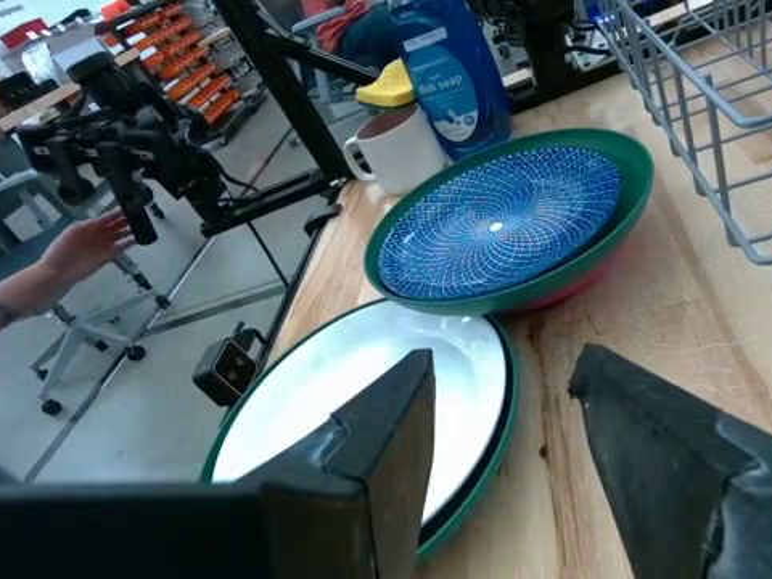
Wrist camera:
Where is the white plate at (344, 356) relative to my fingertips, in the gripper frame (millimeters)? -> Left: 111 mm, down: 158 mm, forward: 303 mm.
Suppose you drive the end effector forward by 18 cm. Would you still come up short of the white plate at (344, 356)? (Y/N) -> Y.
